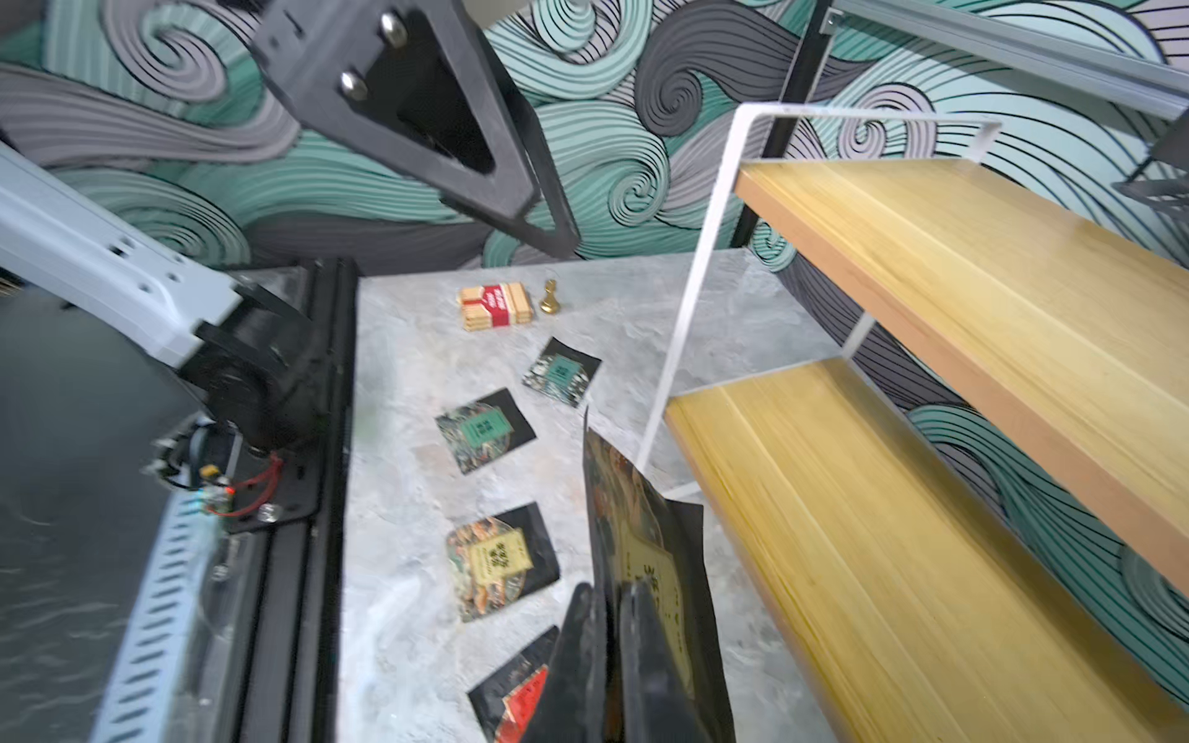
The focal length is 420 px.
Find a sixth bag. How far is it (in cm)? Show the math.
Pixel: (562, 373)
Edge pixels: (536, 359), (588, 385)
Apparent span = √((588 − 536)² + (385 − 359)²) = 58 px
Real span ≈ 7.6 cm
Depth = focal length × real span / apparent span = 420 × 7.6 / 58 = 55.0 cm
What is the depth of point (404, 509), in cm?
40.2
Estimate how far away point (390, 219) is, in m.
0.629
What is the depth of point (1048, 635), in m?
0.243
